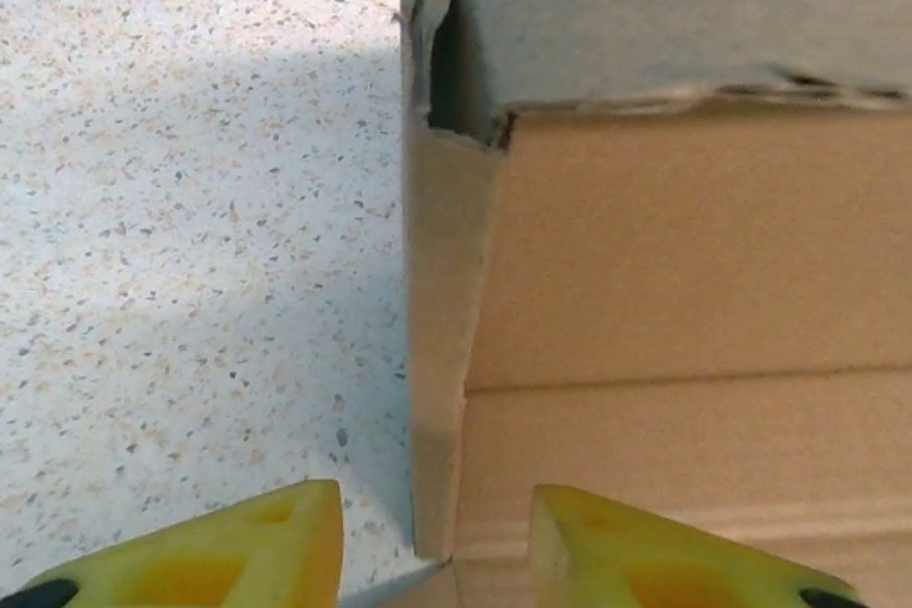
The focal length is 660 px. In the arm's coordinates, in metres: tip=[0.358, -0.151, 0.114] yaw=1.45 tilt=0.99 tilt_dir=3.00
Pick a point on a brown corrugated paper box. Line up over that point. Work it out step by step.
Brown corrugated paper box: at (727, 396)
Going straight down, the gripper lands at: (420, 582)
Gap right in the image: about 0.097 m
Gap up in the image: about 0.056 m
Image right, in the arm's axes = (cos(yaw), sin(yaw)) = (cos(1.45), sin(1.45)) = (0.121, 0.993)
Image up, in the arm's axes = (-sin(yaw), cos(yaw)) = (-0.993, 0.121)
Move = gap right * image right + gap up * image up = 0.097 * (0.121, 0.993) + 0.056 * (-0.993, 0.121) = (-0.044, 0.103) m
Target = tip + move = (0.358, -0.151) + (-0.044, 0.103) = (0.314, -0.048) m
Length of the move = sqrt((-0.044)^2 + 0.103^2) = 0.112 m
Lined up already (within 0.02 m)? 0.112 >= 0.02, so no
